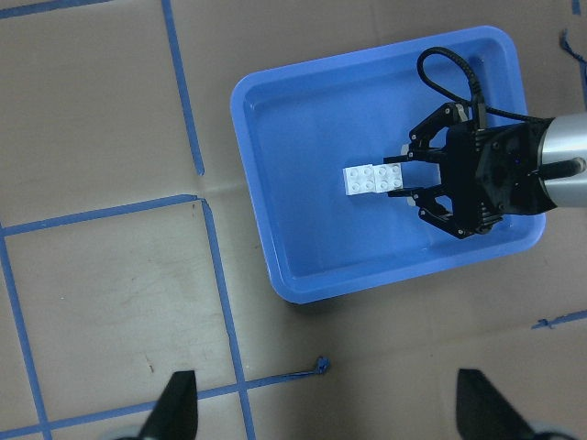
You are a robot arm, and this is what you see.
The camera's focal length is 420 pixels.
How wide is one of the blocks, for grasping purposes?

34 mm.

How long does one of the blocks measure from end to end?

68 mm.

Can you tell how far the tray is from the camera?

496 mm.

